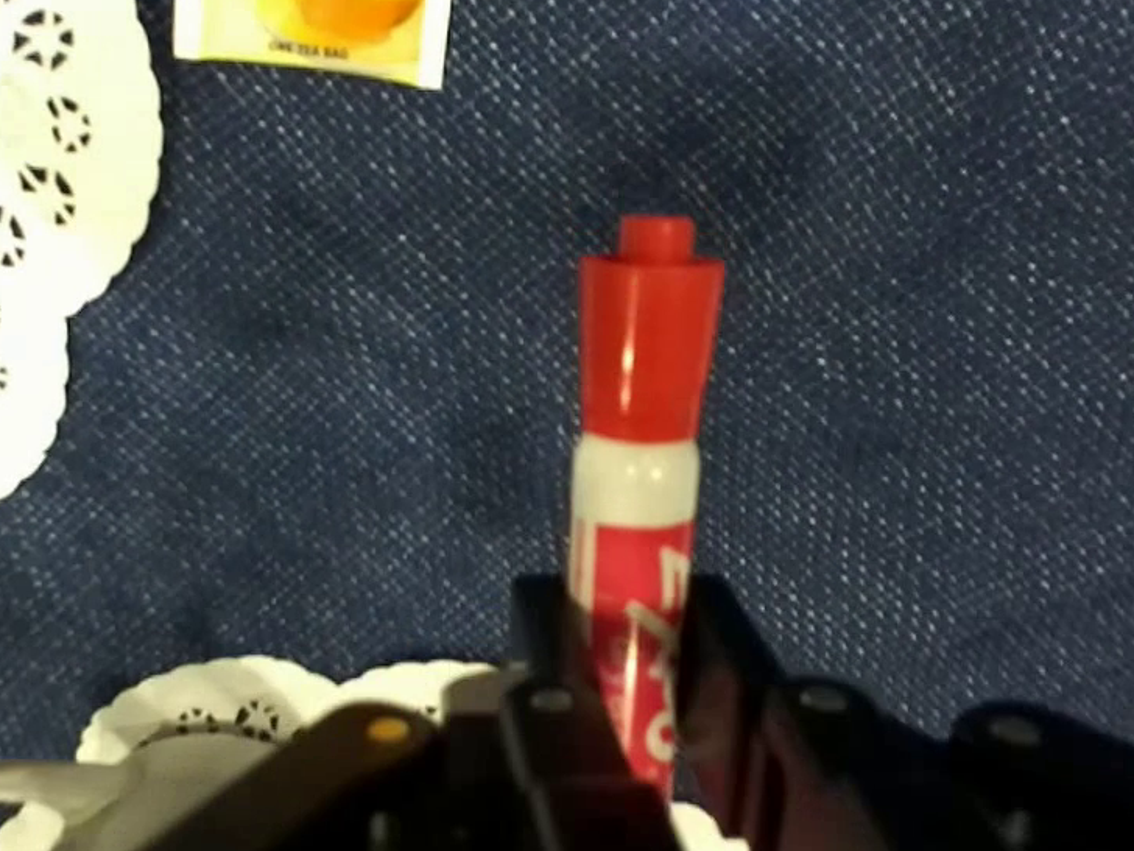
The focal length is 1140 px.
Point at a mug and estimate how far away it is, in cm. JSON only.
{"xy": [120, 805], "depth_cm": 27.1}
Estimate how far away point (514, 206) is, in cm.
24.8
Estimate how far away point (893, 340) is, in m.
0.26
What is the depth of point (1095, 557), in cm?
27.1
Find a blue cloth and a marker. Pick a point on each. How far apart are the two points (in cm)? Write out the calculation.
Blue cloth: pixel (1033, 165), depth ~ 23.8 cm
Marker: pixel (653, 290), depth ~ 14.3 cm
Difference in the image plane ~ 10.9 cm
Depth difference = 23.8 - 14.3 = 9.5 cm
Distance = sqrt(difference in the image plane**2 + depth difference**2) = sqrt(10.9**2 + 9.5**2) = 14.5 cm
